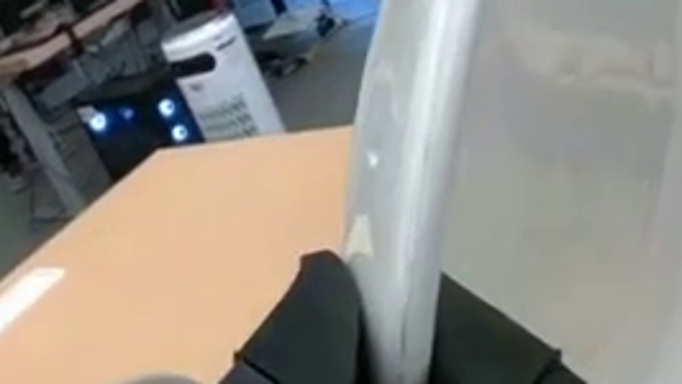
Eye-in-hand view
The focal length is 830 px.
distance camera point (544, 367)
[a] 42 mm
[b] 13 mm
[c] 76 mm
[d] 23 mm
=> c
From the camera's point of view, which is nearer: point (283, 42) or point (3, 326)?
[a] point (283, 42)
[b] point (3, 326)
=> b
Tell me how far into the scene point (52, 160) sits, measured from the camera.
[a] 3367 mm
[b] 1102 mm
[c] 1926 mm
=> a
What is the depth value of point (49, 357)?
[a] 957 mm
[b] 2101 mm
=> a
